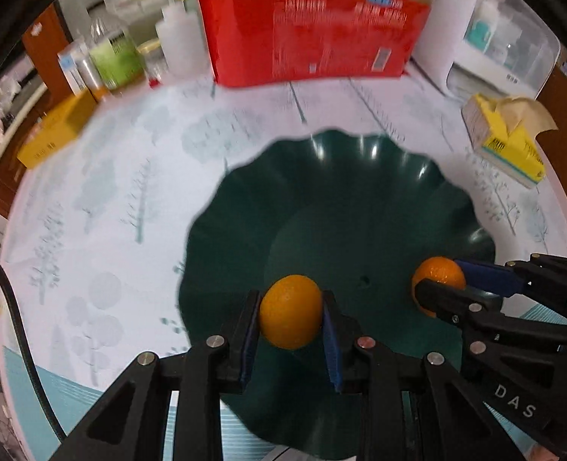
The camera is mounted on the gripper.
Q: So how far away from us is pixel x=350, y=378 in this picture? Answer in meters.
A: Looks like 0.060 m.
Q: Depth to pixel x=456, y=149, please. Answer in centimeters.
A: Somewhere near 21.4 cm.
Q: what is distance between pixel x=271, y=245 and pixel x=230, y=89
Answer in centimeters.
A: Just about 21.8 cm.
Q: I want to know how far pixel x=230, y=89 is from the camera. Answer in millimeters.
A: Somewhere near 251 mm.
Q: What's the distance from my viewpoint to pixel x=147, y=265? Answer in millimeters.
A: 161 mm from the camera.
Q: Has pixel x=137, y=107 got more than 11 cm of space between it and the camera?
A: Yes.
